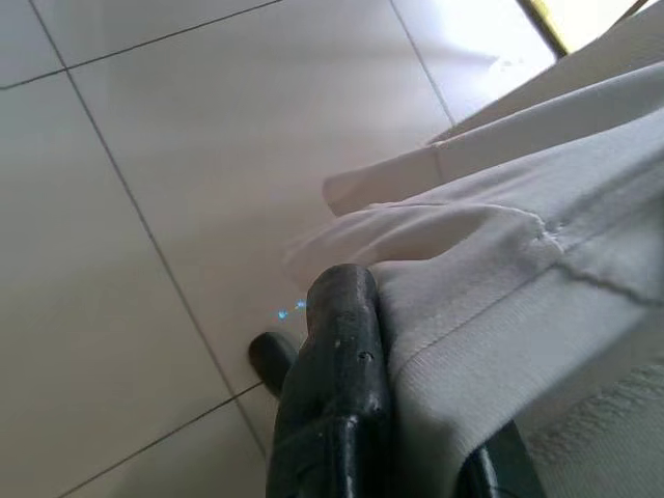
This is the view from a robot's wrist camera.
The white fabric @ (518,312) appears at a camera distance of 6.4 cm.
The camera is separated from the spot at (224,364) by 65.5 cm.
From where the picture was taken, the spot at (104,147) is about 63.8 cm away.
The distance separating the white fabric @ (518,312) and the spot at (104,147) is roughly 71.3 cm.
In this image, the depth of the spot at (468,75) is roughly 83.1 cm.
The spot at (400,78) and the spot at (420,242) differ in depth, and the closer of them is the spot at (420,242).
